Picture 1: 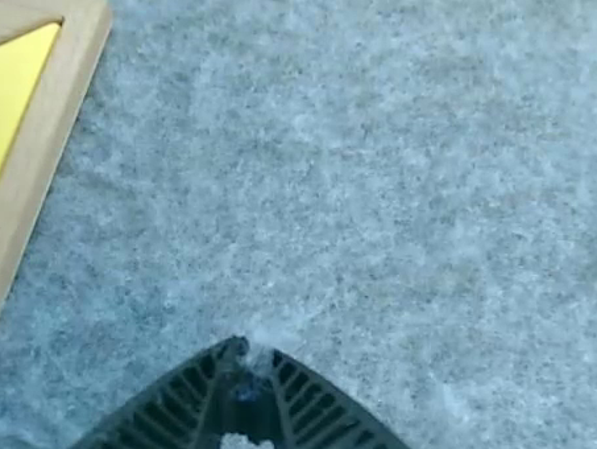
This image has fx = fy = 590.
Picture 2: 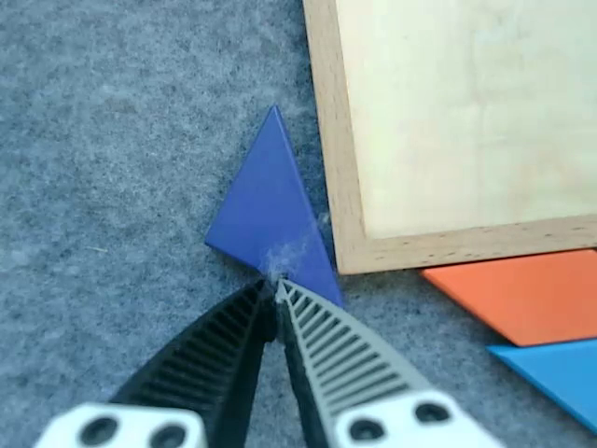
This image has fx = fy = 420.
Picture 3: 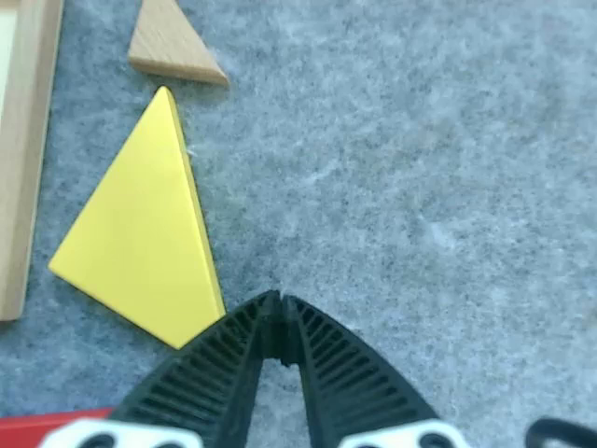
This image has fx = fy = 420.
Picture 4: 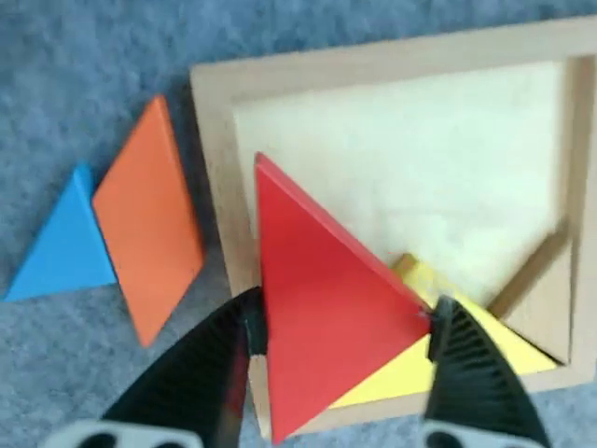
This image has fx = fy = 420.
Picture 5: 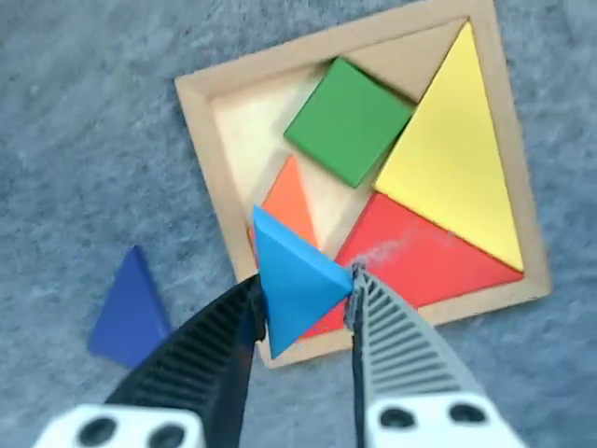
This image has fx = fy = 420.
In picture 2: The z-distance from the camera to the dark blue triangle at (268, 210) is 4.8 in.
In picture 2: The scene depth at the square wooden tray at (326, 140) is 5.0 in.
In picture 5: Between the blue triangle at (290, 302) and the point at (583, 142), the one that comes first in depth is the blue triangle at (290, 302).
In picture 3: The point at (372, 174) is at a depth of 5.5 in.
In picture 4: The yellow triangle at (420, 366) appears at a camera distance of 5.7 in.
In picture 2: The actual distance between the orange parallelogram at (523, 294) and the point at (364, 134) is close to 2.4 in.
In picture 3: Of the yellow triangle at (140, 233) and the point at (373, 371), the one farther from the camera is the yellow triangle at (140, 233).
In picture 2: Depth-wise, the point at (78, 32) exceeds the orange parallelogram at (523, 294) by 1.0 in.
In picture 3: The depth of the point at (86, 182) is 5.6 in.
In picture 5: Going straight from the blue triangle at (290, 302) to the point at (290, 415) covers 3.4 in.
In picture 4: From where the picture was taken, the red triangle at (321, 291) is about 4.4 in away.
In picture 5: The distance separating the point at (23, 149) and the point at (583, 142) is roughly 8.8 in.
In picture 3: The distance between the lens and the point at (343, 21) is 5.8 in.
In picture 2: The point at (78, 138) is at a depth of 5.3 in.
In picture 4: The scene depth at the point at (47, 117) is 4.6 in.
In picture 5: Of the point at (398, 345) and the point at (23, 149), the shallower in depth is the point at (398, 345).
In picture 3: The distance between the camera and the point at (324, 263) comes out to 5.4 in.
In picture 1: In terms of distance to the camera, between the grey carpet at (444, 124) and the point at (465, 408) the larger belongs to the grey carpet at (444, 124).
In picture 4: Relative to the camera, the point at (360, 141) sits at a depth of 4.9 in.
